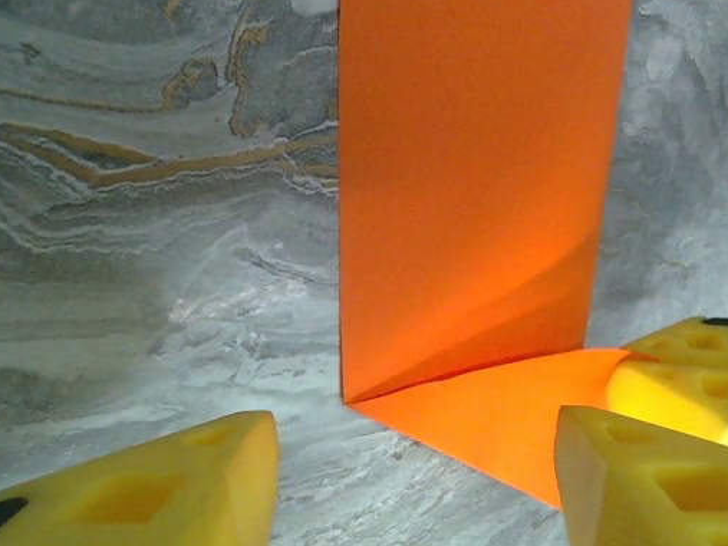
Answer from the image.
Q1. In which direction and by how much should the end effector translate sideways to align with the orange sheet at pixel column 481, row 71?
A1. 0.6in to the right

Q2. Measured only along the gripper's pointing direction, how far away from the fingertips is the orange sheet at pixel column 481, row 71?
A: 9.7in B: 2.6in C: 6.2in D: 4.0in
A2. B

